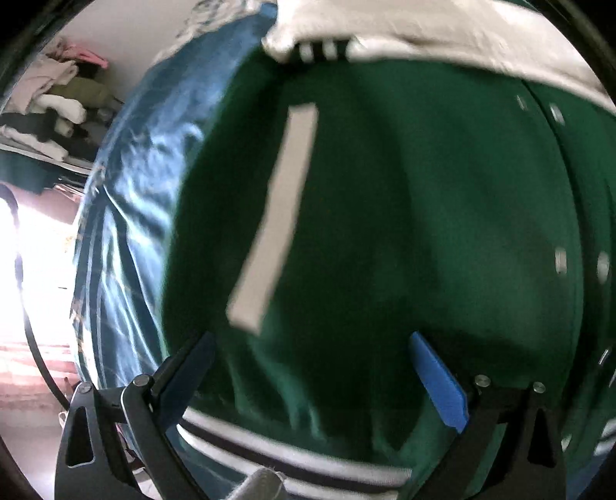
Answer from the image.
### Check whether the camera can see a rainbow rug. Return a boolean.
false

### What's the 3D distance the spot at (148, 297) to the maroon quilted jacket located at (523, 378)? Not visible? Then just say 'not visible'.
not visible

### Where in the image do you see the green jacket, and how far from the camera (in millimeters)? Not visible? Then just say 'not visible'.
(404, 231), 111 millimeters

